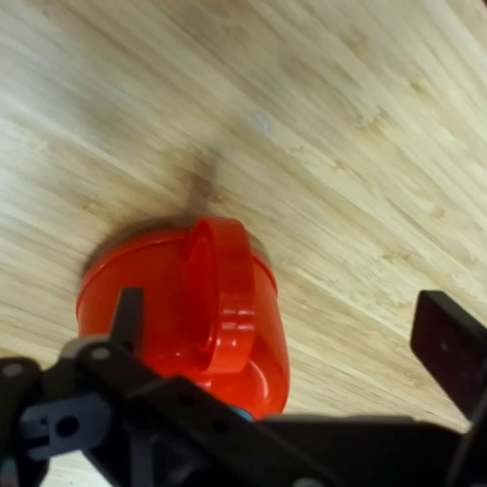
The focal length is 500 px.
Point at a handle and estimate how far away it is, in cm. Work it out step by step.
Location: (220, 281)
Opposite edges: (215, 218), (228, 373)
Span in pixels = sqrt((228 - 215)^2 + (373 - 218)^2) = 156 px
Real span: about 6.1 cm
Distance = focal length * real span / span in pixels = 500 * 6.1 / 156 = 19.6 cm
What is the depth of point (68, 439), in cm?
11.5
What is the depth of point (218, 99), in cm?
20.0
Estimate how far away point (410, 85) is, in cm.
20.4
